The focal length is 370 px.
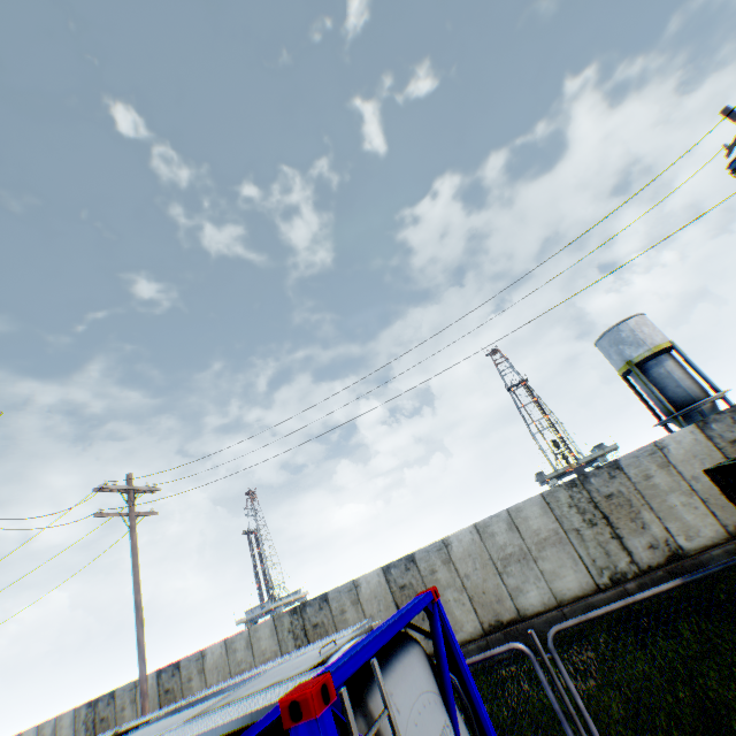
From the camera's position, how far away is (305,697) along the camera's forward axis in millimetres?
2000

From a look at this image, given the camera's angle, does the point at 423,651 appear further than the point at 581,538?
No

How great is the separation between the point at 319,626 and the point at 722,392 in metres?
29.8

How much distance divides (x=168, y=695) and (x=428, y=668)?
17.4 metres

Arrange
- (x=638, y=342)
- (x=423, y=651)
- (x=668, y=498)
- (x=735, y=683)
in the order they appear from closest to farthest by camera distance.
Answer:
(x=423, y=651) < (x=735, y=683) < (x=668, y=498) < (x=638, y=342)

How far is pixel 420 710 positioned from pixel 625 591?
10697 millimetres

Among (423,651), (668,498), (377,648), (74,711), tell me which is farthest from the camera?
(74,711)

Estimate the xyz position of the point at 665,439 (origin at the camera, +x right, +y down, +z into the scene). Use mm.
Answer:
(9063, 2191, 11219)

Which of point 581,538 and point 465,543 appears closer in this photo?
point 581,538

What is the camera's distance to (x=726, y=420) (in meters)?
10.8

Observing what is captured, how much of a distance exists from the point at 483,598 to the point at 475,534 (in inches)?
73.7

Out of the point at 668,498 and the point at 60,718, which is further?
the point at 60,718

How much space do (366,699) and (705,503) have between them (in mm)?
12363

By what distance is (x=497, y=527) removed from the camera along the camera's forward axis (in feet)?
40.0

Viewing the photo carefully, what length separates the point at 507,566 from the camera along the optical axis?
1174 cm

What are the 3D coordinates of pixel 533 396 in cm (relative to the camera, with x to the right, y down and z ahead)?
(3414, 583, 7612)

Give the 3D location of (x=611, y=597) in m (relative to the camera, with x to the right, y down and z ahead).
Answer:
(6.94, 6.55, 10.50)

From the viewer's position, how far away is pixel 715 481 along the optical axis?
3885 millimetres

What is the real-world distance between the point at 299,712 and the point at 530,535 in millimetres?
11791

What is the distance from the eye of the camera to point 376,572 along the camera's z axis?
13.2m

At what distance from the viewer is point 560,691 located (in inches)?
157

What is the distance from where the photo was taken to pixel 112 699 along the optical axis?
15.7m

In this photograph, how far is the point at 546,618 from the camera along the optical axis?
35.8 feet
